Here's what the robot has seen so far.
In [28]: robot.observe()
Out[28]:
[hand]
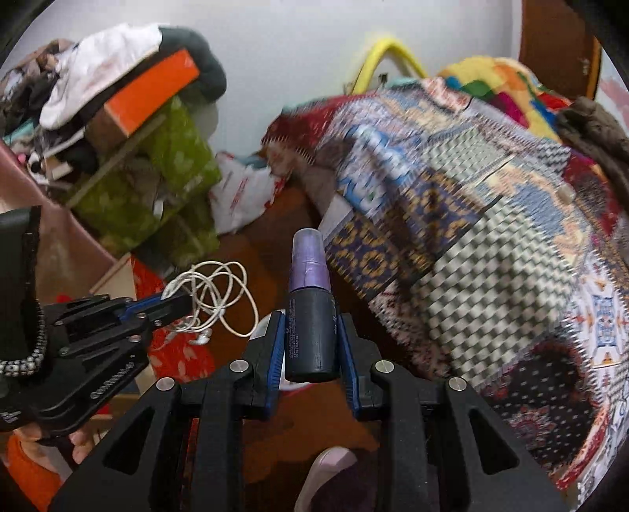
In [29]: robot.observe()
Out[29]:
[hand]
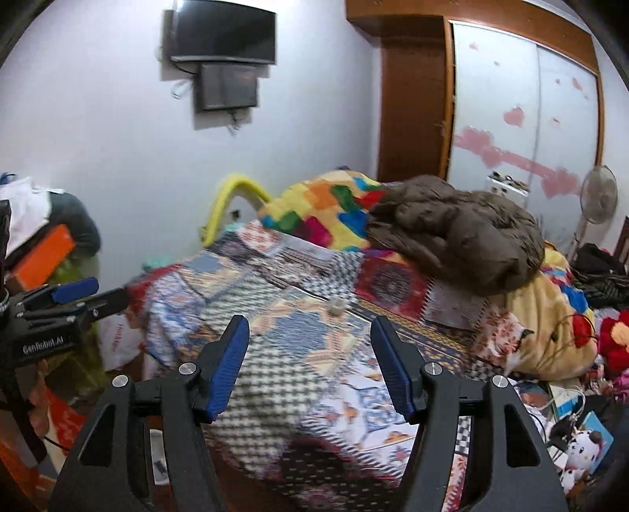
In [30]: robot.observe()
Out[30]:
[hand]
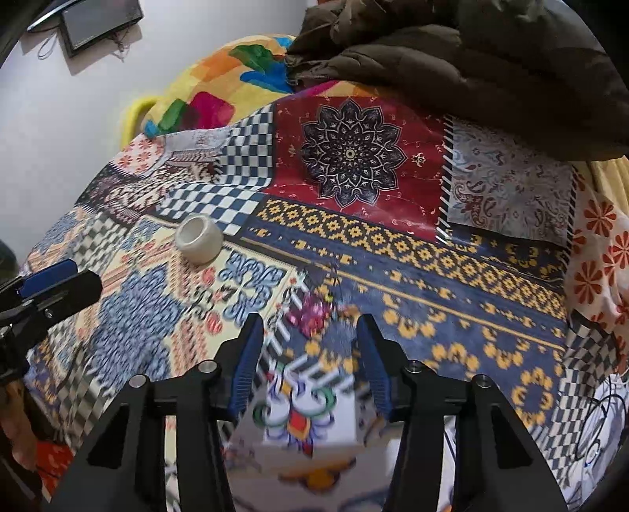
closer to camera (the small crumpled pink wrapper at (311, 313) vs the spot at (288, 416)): The spot at (288, 416).
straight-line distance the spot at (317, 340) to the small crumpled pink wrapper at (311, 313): 18 mm.
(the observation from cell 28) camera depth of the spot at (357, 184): 357 mm.
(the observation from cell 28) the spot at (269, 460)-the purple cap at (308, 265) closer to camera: The purple cap at (308, 265).
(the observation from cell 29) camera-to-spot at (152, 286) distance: 542 mm.
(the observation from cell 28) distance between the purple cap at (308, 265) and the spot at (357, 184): 269 mm.
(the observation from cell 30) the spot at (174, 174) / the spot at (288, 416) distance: 444 mm.
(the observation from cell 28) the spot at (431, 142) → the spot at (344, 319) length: 394 mm.
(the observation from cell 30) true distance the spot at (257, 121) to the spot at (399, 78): 186 mm.
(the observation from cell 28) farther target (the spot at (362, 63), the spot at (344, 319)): The spot at (362, 63).
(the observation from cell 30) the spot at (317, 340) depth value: 138 mm.
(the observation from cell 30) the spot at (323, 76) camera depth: 234 mm.
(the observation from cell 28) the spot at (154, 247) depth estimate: 752 mm.
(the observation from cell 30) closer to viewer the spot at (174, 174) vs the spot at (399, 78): The spot at (399, 78).
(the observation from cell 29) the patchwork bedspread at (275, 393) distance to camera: 376 mm.
